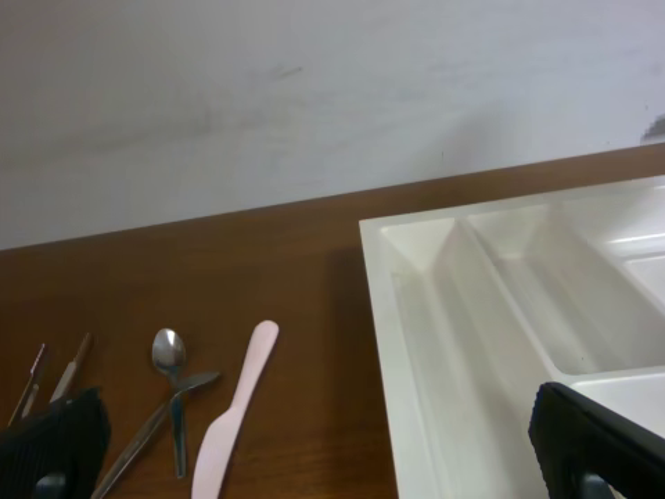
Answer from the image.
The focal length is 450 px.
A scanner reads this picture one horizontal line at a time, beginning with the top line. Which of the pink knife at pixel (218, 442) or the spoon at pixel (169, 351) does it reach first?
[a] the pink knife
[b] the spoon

[b] the spoon

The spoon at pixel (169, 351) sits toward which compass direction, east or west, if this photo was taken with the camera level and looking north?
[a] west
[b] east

[a] west

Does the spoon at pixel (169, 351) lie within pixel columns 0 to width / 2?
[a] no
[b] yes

[b] yes

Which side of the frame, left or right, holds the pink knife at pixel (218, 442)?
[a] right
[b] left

[b] left

